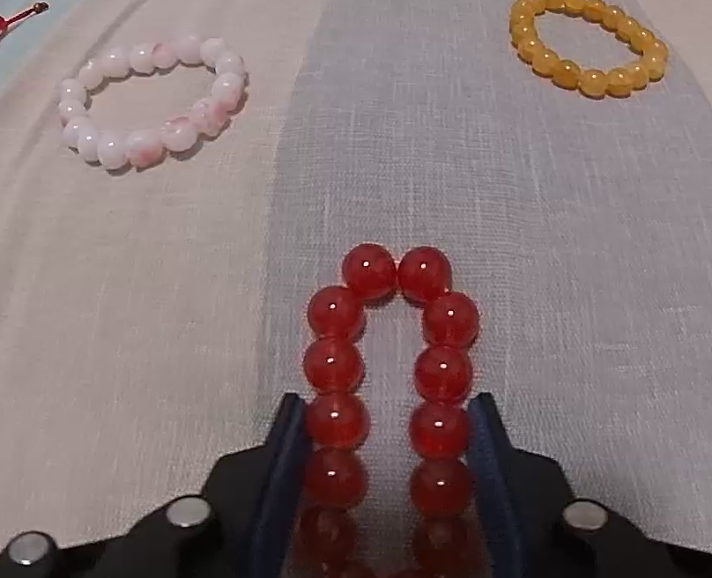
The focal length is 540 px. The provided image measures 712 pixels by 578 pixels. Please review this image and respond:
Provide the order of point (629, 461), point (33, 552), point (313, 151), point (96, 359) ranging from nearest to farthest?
point (33, 552), point (629, 461), point (96, 359), point (313, 151)

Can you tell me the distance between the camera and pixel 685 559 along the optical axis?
0.065 m

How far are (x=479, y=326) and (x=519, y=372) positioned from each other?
1.5 cm

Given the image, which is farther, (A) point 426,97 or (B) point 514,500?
(A) point 426,97

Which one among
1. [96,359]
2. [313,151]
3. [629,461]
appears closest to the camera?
[629,461]

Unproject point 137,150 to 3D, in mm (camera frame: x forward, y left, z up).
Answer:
(163, 72, 44)

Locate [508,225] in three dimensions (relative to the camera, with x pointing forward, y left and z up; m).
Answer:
(0.143, -0.041, 0.017)

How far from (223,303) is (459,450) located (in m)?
0.070

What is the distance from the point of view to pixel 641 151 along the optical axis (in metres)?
0.152

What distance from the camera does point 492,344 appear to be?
0.128 metres

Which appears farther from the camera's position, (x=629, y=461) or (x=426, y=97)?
(x=426, y=97)

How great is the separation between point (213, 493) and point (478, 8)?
7.97 inches

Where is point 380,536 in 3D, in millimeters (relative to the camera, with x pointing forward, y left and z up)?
(109, -5, -54)

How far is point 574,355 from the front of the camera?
124 millimetres

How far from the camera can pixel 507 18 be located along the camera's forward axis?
19.4 cm

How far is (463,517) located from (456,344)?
0.040m

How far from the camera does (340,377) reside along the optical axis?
0.402 ft

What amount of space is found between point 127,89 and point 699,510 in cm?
22.9

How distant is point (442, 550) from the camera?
0.341 feet

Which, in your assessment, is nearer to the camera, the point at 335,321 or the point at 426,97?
the point at 335,321

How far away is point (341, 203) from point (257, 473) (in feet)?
0.278

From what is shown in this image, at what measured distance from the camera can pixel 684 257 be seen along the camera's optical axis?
0.133 m

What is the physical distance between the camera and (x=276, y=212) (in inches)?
5.98
